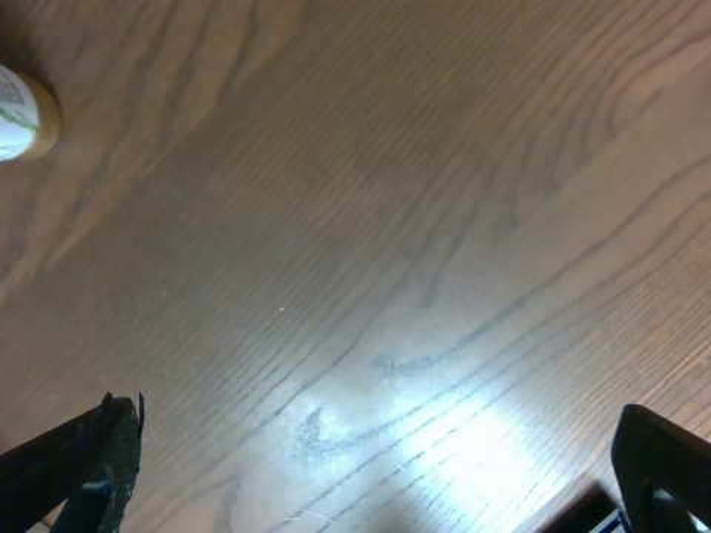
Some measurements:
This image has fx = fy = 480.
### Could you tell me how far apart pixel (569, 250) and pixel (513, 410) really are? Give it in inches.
They're about 4.7 in apart.

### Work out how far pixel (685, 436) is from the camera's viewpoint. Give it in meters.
The depth is 0.077 m.

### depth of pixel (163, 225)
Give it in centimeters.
Maybe 29.1 cm.

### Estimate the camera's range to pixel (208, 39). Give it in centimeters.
About 27.1 cm.

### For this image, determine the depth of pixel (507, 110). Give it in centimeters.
The depth is 29.4 cm.

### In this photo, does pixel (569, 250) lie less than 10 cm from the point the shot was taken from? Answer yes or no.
no

